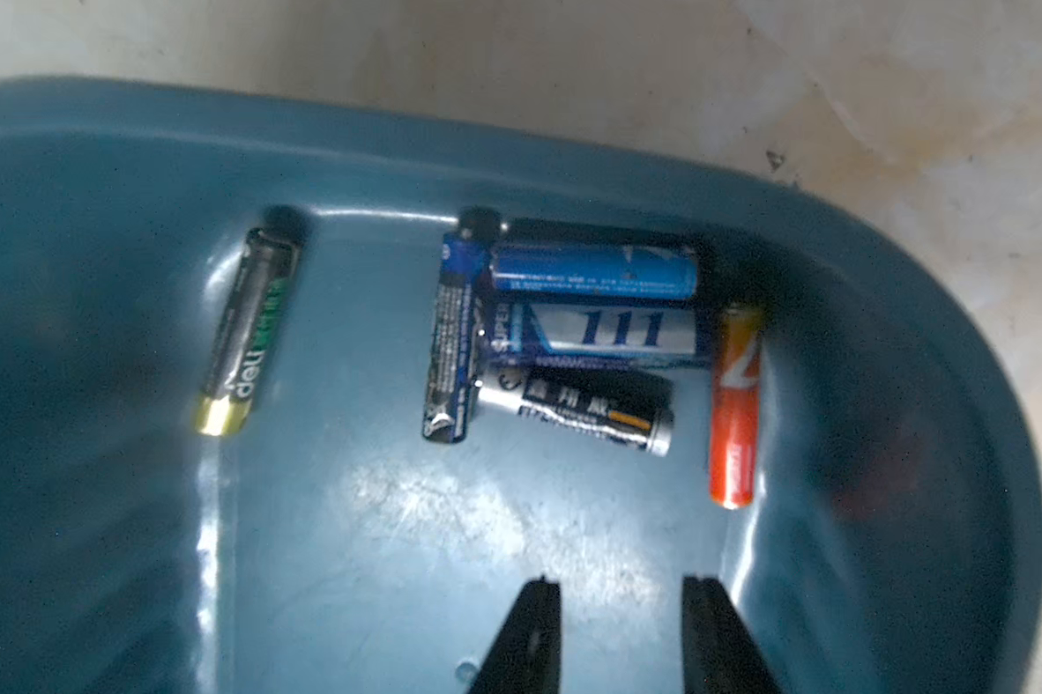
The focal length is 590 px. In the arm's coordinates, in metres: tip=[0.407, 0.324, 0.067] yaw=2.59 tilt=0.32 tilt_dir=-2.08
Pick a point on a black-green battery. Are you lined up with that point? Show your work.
Black-green battery: pixel (256, 300)
Spot straight below the gripper: (617, 482)
Error right in the image ≈ -0.076 m
Error up in the image ≈ 0.042 m
Image right, in the arm's axes = (cos(yaw), sin(yaw)) = (cos(2.59), sin(2.59)) = (-0.852, 0.524)
Image up, in the arm's axes = (-sin(yaw), cos(yaw)) = (-0.524, -0.852)
Move = error right × image right + error up × image up = -0.076 × (-0.852, 0.524) + 0.042 × (-0.524, -0.852) = (0.043, -0.076) m
Target = tip + move = (0.407, 0.324) + (0.043, -0.076) = (0.450, 0.248) m
Length of the move = √(0.043² + (-0.076)²) = 0.087 m
Lined up (within 0.02 m)? 0.087 ≥ 0.02, so no
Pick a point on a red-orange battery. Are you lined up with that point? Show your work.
Red-orange battery: pixel (739, 319)
Spot straight below the gripper: (617, 482)
Error right in the image ≈ 0.025 m
Error up in the image ≈ 0.039 m
Image right, in the arm's axes = (cos(yaw), sin(yaw)) = (cos(2.59), sin(2.59)) = (-0.852, 0.524)
Image up, in the arm's axes = (-sin(yaw), cos(yaw)) = (-0.524, -0.852)
Move = error right × image right + error up × image up = 0.025 × (-0.852, 0.524) + 0.039 × (-0.524, -0.852) = (-0.042, -0.020) m
Target = tip + move = (0.407, 0.324) + (-0.042, -0.020) = (0.365, 0.304) m
Length of the move = √((-0.042)² + (-0.020)²) = 0.047 m
Lined up (within 0.02 m)? 0.047 ≥ 0.02, so no
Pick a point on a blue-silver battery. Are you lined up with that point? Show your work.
Blue-silver battery: pixel (627, 271)
Spot straight below the gripper: (617, 482)
Error right in the image ≈ 0.001 m
Error up in the image ≈ 0.049 m
Image right, in the arm's axes = (cos(yaw), sin(yaw)) = (cos(2.59), sin(2.59)) = (-0.852, 0.524)
Image up, in the arm's axes = (-sin(yaw), cos(yaw)) = (-0.524, -0.852)
Move = error right × image right + error up × image up = 0.001 × (-0.852, 0.524) + 0.049 × (-0.524, -0.852) = (-0.027, -0.041) m
Target = tip + move = (0.407, 0.324) + (-0.027, -0.041) = (0.380, 0.283) m
Length of the move = √((-0.027)² + (-0.041)²) = 0.049 m
Lined up (within 0.02 m)? 0.049 ≥ 0.02, so no
